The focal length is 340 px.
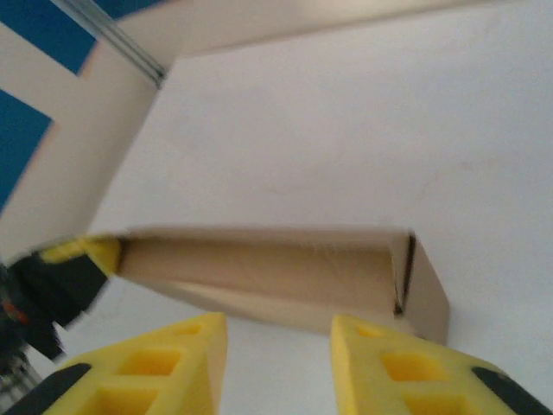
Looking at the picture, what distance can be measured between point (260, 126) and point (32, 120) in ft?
1.557

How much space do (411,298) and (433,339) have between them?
0.269ft

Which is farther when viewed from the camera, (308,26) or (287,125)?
(308,26)

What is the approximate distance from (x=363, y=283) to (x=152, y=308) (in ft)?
1.340

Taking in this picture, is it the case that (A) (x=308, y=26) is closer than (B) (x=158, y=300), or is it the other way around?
(B) (x=158, y=300)

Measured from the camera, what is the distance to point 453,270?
1.065 ft

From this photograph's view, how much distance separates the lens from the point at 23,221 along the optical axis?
67.4 cm

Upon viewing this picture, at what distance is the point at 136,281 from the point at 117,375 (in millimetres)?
284

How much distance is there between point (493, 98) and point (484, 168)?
8.6cm

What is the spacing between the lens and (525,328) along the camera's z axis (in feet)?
0.917

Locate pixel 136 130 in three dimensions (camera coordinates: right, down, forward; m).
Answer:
(-0.348, -0.192, 0.848)

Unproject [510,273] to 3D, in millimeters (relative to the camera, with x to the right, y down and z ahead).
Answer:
(210, 59, 300)

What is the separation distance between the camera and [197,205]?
554 millimetres

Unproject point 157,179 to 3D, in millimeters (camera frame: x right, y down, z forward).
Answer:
(-222, -53, 643)

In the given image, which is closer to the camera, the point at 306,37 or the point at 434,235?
the point at 434,235

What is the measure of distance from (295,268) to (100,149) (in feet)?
2.353

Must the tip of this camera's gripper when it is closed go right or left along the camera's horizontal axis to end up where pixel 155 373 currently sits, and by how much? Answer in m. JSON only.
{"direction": "left", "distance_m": 0.027}

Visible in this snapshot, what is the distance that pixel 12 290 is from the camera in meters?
0.259

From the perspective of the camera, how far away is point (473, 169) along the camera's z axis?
13.81 inches

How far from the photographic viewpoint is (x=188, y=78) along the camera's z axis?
73.2 cm

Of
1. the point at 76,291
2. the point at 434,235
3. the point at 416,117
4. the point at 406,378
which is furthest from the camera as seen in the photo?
the point at 416,117

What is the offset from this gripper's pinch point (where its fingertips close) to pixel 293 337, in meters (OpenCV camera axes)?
(0.019, 0.113, 0.287)

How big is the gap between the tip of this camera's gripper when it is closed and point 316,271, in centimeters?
12.8

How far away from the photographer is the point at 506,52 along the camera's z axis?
15.06 inches

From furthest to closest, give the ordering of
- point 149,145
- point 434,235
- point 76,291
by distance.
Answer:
1. point 149,145
2. point 434,235
3. point 76,291

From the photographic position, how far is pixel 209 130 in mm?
617

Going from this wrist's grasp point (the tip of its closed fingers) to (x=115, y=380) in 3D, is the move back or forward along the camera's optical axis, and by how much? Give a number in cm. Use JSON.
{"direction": "back", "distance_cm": 3.5}
